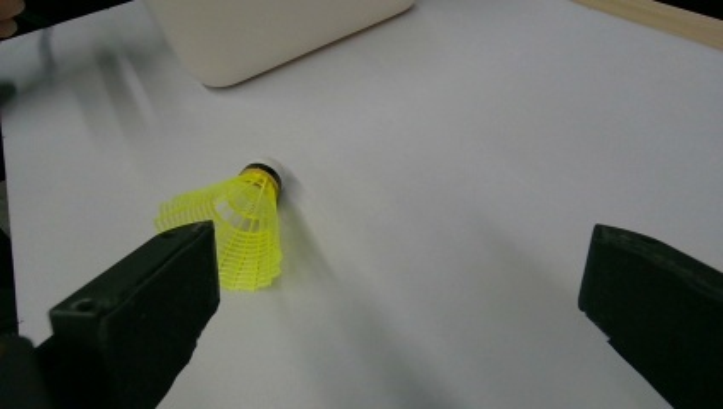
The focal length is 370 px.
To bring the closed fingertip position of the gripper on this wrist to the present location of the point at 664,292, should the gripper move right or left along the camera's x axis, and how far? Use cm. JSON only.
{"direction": "right", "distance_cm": 4.6}

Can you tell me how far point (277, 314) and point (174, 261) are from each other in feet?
0.425

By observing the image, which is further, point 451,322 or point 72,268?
point 72,268

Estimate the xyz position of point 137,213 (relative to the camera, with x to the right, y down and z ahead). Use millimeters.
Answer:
(-150, 7, 247)

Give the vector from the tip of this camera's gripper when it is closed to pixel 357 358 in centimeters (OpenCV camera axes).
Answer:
(-1.1, 6.6, 6.2)

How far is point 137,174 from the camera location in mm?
271

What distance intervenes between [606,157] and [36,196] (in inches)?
15.42

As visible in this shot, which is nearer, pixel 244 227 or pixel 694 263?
pixel 694 263

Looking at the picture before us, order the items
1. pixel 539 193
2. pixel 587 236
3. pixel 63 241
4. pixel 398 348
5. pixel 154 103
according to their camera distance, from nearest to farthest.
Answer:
pixel 398 348 < pixel 587 236 < pixel 539 193 < pixel 63 241 < pixel 154 103

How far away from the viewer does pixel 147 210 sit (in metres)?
0.248

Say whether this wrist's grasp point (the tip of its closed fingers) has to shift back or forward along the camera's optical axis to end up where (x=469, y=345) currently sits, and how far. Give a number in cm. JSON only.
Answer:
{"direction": "forward", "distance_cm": 5.8}

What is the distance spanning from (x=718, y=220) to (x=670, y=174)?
0.035 m

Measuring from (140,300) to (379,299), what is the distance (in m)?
0.140

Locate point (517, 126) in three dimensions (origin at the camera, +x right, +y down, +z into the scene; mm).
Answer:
(109, -54, 257)

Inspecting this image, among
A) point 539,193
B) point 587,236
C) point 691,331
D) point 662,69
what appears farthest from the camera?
point 662,69

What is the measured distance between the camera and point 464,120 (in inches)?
10.54

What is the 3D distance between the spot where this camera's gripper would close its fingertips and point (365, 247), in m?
0.100

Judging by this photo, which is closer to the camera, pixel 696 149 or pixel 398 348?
pixel 398 348

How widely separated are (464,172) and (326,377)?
14.5cm

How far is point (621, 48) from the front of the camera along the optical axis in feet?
0.996

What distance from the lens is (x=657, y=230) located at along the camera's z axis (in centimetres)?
19.5

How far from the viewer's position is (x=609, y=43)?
310 millimetres

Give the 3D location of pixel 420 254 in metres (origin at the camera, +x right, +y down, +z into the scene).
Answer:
(0.033, 0.028, 0.203)

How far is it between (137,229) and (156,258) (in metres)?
0.198

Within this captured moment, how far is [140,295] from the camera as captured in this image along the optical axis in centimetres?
6.2

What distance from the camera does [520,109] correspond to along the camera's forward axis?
0.881ft

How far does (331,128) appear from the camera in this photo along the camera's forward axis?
10.98 inches
